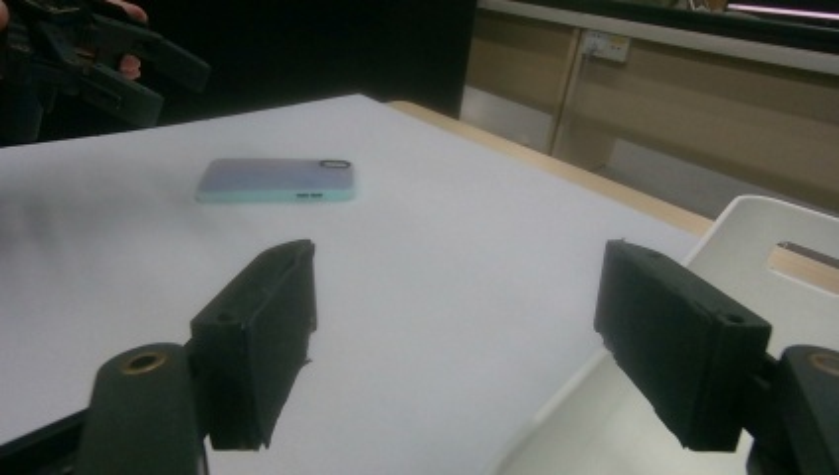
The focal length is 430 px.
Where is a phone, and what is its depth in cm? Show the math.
Position in the image: (276, 181)
Edge pixels: (200, 181), (353, 181)
Apparent span = 353 - 200 = 153 px
True span ≈ 14.5 cm
Distance = focal length · true span / apparent span = 430 · 14.5 / 153 = 40.8 cm
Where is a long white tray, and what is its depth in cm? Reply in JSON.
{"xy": [782, 232], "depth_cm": 25.3}
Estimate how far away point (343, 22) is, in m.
1.393
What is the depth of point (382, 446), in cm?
20.9
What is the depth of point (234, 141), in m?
0.508
